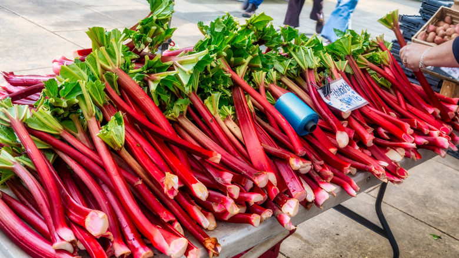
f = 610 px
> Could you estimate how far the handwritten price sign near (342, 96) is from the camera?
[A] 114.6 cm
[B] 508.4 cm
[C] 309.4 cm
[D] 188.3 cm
[D] 188.3 cm
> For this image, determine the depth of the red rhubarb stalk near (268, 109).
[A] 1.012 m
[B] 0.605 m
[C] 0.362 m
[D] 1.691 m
[D] 1.691 m
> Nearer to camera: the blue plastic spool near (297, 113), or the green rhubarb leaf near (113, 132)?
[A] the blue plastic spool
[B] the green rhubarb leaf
[B] the green rhubarb leaf
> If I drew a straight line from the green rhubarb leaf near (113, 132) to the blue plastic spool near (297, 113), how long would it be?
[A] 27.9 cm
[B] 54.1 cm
[B] 54.1 cm
